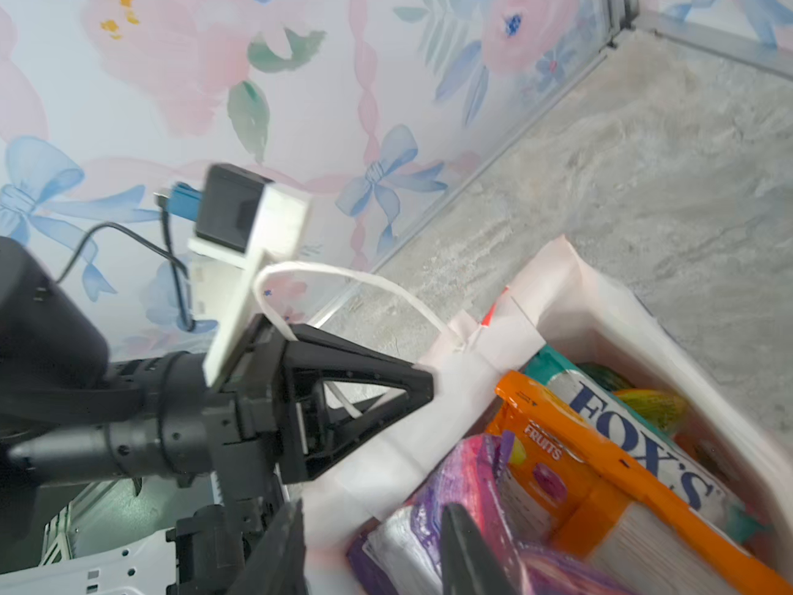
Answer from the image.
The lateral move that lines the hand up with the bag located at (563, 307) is 103 millimetres right.
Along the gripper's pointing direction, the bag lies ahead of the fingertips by 125 millimetres.
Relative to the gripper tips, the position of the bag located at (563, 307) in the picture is higher.
